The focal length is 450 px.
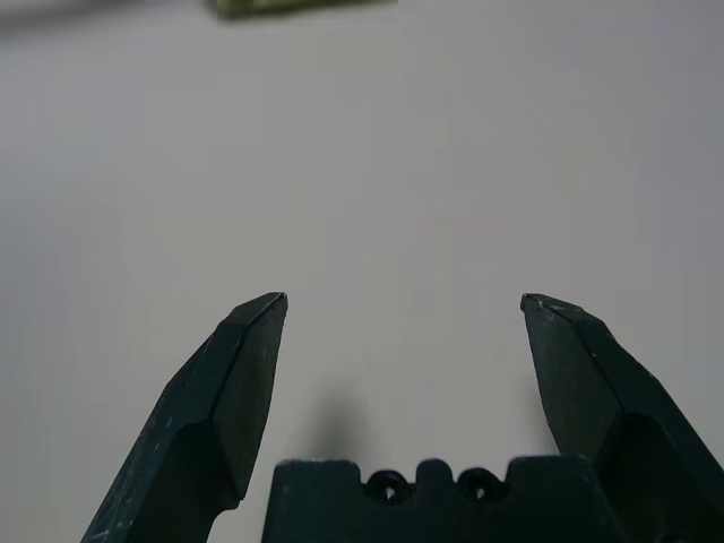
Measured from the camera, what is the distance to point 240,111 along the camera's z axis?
263mm

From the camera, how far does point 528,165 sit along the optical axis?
232 mm

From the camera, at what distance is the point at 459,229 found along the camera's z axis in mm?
198

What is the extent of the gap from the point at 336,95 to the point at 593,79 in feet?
0.582

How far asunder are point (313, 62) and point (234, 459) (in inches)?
11.44

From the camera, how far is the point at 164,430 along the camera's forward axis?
73 mm

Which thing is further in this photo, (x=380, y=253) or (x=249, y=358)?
(x=380, y=253)

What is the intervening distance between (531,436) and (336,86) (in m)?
0.235

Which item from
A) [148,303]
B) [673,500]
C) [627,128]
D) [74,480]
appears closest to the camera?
[673,500]

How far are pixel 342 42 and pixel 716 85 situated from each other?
0.261 metres

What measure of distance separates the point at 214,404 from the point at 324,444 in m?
0.067

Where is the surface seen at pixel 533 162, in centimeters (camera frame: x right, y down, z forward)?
(9.4, -5.9, 23.4)

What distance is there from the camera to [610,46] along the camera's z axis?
339 mm

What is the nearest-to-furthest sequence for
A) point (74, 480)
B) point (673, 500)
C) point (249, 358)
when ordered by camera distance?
point (673, 500)
point (249, 358)
point (74, 480)

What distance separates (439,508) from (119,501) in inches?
1.77

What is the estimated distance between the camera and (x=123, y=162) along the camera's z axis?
0.771 ft

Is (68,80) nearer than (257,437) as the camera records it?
No

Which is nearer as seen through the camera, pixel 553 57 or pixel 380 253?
pixel 380 253

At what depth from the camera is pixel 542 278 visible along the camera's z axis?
180mm

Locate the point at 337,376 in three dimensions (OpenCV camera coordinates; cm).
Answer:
(-0.6, 3.5, 15.1)

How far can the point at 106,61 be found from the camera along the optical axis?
31.6cm

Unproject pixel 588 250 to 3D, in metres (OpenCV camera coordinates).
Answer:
(0.101, -0.010, 0.191)

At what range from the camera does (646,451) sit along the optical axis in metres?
0.075
